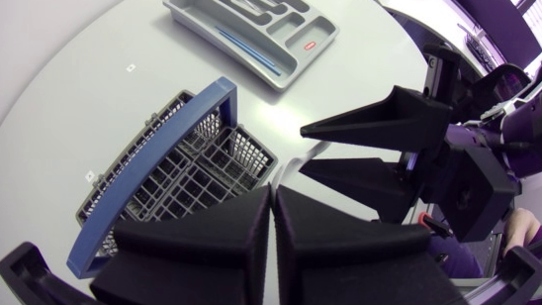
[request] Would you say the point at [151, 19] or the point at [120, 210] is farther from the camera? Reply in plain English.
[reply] Of the point at [151, 19] and the point at [120, 210], the more distant from the viewpoint is the point at [151, 19].
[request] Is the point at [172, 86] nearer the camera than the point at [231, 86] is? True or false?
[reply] False
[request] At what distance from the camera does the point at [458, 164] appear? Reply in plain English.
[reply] From the lens, the point at [458, 164] is about 11.6 cm away.
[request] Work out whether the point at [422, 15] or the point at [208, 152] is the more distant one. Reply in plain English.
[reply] Of the point at [422, 15] and the point at [208, 152], the one with the larger depth is the point at [422, 15].
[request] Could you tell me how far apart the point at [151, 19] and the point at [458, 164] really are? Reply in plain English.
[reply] The distance of the point at [151, 19] from the point at [458, 164] is about 62.7 cm.
